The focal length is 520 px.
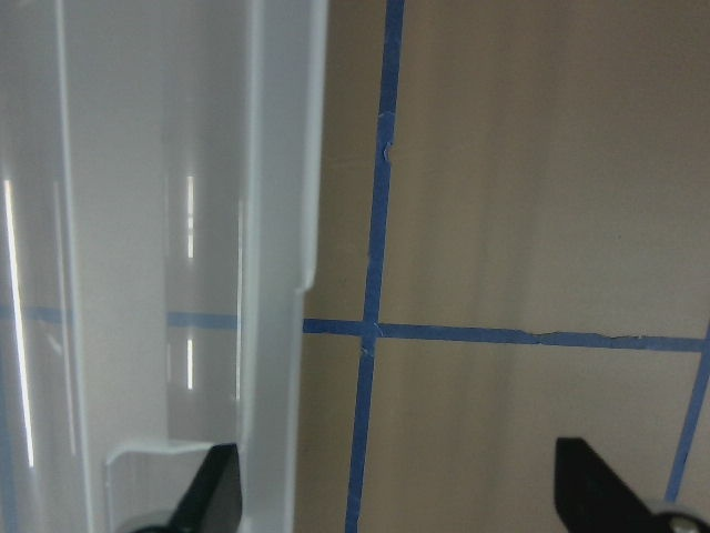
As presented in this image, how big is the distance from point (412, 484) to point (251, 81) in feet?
0.96

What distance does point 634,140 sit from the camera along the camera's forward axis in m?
0.32

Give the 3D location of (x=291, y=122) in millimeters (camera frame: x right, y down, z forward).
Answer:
(-39, -85, 305)

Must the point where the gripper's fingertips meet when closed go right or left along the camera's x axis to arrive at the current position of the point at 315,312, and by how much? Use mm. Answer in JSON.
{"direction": "left", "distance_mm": 39}

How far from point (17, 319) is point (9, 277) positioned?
2.8 cm

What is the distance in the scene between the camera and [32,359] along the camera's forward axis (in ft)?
1.08

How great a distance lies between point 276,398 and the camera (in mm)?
349

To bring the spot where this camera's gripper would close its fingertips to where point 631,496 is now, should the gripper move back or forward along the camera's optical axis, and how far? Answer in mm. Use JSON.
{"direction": "back", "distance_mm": 48}

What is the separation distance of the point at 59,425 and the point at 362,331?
212 mm

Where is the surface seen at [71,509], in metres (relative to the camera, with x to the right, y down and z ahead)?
(-0.201, 0.170, 0.360)

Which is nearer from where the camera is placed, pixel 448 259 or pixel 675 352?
pixel 448 259

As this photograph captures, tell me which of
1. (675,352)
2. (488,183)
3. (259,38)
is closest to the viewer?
(259,38)

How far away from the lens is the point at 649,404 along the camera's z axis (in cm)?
36.8

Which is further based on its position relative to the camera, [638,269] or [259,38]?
[638,269]

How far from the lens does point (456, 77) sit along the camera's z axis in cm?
30.4

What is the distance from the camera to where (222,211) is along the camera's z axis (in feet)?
1.03

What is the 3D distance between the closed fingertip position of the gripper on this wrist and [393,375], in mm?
191

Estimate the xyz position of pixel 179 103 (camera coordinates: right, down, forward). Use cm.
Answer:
(-10.3, -9.4, 29.8)

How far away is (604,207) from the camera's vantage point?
32.9 cm

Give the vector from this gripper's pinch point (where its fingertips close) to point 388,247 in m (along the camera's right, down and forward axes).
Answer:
(0.008, -0.070, 0.167)

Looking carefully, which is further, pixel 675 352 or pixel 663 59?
pixel 675 352

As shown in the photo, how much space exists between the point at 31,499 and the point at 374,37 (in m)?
0.38

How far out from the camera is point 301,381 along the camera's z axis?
0.35 meters

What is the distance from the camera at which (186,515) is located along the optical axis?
11.0cm

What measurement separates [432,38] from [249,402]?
0.843 ft

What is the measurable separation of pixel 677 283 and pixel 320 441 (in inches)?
10.44

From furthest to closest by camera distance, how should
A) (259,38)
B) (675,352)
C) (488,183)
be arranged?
1. (675,352)
2. (488,183)
3. (259,38)
